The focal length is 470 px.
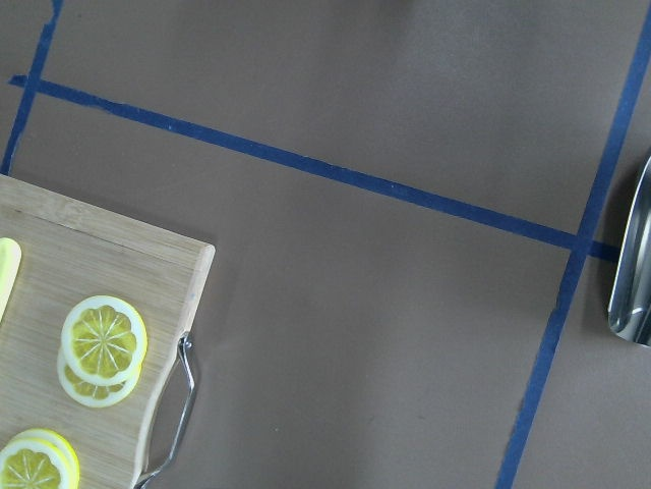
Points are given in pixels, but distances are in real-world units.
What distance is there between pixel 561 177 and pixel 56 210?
33.5 cm

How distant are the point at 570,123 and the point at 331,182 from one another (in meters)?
0.157

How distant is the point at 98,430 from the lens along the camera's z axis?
312 mm

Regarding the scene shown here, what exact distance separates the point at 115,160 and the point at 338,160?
15.8 centimetres

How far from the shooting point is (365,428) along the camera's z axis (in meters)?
0.311

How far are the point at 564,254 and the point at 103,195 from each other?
31.3 centimetres

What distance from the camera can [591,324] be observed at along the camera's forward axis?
296mm

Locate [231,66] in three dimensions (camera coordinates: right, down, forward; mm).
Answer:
(-66, -121, 324)

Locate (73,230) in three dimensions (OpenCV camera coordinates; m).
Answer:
(-0.171, -0.008, 0.318)

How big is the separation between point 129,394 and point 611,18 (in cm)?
39.4

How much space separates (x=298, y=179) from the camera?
318 mm

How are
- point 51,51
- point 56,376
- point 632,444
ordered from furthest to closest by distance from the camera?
1. point 51,51
2. point 56,376
3. point 632,444

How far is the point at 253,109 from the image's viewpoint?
322mm

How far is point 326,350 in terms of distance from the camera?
31.4 cm

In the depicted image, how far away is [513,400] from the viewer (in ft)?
0.986

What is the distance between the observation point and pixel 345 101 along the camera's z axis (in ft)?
1.033

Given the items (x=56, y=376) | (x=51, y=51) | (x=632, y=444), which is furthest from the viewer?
(x=51, y=51)

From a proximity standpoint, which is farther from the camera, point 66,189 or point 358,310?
point 66,189

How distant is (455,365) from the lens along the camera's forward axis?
0.305 meters

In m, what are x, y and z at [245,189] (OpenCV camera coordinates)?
(-0.055, -0.036, 0.321)

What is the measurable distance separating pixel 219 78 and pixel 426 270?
19.2 centimetres
